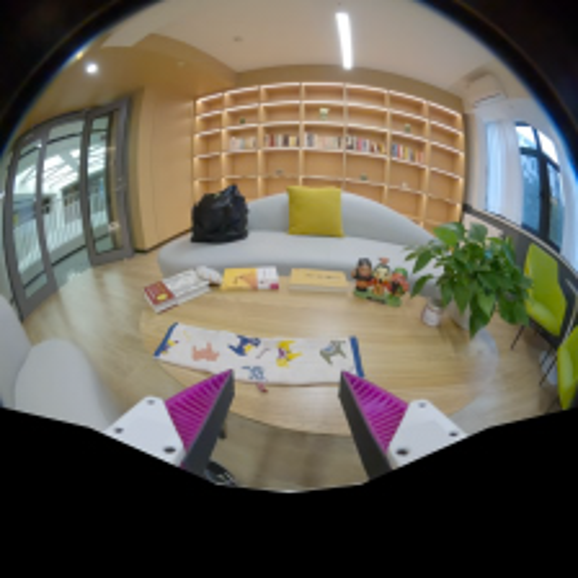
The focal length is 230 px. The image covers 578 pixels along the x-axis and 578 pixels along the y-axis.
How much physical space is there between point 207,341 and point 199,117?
11.297 ft

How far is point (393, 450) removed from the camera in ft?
0.206

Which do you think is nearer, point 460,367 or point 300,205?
point 460,367

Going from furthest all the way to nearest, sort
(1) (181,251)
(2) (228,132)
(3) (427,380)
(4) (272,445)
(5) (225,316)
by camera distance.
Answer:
1. (2) (228,132)
2. (1) (181,251)
3. (4) (272,445)
4. (5) (225,316)
5. (3) (427,380)

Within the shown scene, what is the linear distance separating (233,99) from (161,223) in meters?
2.104

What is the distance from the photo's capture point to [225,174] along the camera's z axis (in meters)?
2.923

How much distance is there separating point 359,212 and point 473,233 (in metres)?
1.188

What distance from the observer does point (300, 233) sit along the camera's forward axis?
1.590 metres

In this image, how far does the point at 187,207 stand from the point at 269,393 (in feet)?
10.593

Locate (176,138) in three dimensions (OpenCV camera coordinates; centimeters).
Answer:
(-151.6, -202.0, 223.2)

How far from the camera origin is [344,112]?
2.121 m

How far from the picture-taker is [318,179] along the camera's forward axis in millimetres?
2787

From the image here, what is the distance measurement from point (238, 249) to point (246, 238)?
0.691 feet

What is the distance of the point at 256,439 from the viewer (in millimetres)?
704

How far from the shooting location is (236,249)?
1.275 meters

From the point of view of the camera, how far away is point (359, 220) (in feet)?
5.283

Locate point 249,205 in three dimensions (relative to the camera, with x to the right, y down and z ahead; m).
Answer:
(-0.317, -0.652, 1.673)

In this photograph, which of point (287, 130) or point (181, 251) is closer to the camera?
point (181, 251)

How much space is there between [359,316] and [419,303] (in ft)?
0.896

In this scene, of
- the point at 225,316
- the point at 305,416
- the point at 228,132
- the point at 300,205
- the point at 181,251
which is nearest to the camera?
the point at 305,416

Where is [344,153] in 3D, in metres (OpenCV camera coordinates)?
(0.712, -1.740, 2.484)

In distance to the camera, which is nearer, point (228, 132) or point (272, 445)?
point (272, 445)

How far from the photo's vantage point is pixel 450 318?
63.5cm
